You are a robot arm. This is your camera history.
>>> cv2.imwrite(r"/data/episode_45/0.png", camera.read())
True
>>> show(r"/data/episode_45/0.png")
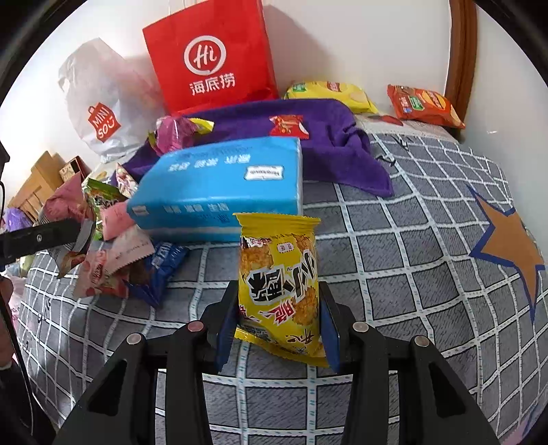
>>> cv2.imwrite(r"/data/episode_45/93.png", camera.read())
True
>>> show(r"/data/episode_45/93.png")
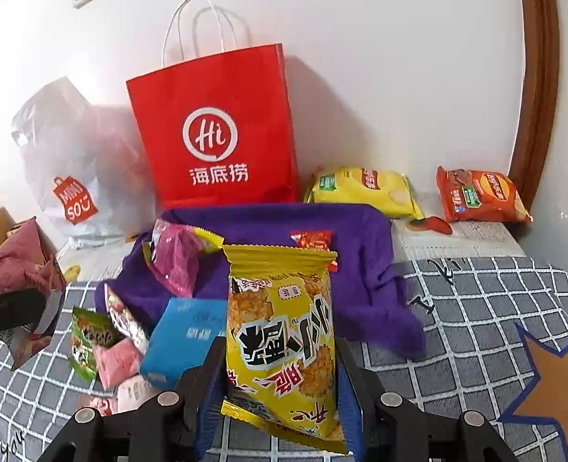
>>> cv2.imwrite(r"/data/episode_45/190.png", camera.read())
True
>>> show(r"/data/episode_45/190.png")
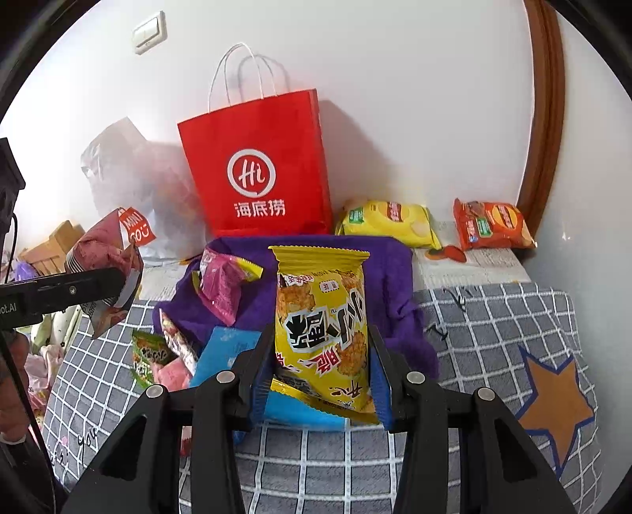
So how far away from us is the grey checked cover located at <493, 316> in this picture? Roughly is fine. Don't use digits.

Twenty-eight centimetres

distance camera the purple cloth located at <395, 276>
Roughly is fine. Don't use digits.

Thirty-three centimetres

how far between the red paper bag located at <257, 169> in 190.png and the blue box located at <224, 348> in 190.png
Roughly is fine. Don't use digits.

Twenty-seven centimetres

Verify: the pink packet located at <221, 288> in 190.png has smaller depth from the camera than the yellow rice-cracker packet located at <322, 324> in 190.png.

No

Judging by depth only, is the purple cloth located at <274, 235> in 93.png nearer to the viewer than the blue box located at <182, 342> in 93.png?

No

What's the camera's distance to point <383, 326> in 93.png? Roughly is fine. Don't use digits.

Twenty-five centimetres

